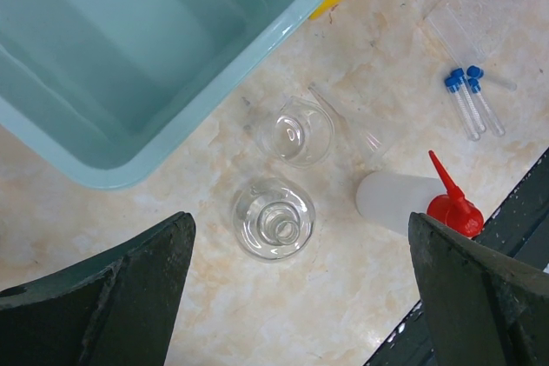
(1) Is the teal bin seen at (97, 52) to the gripper's left or to its right?
Solution: Left.
(2) what sideways move puts the gripper in line with the test tube seen at (484, 106)?
Solution: Right: 22.7 cm.
(3) Given the gripper's current pointing direction, how far ahead of the fingertips is the test tube seen at (484, 106)?
Solution: 28.0 cm.
